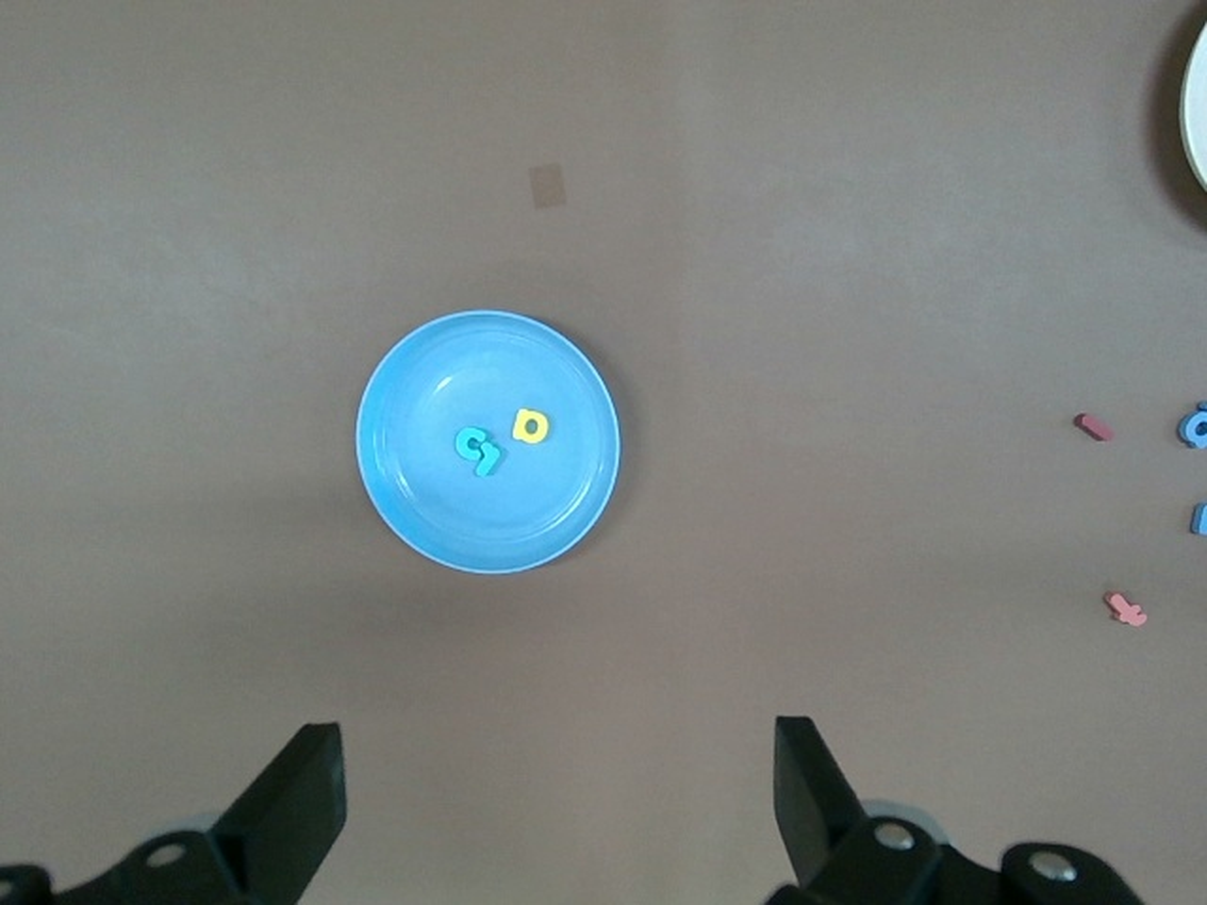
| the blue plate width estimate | 197mm |
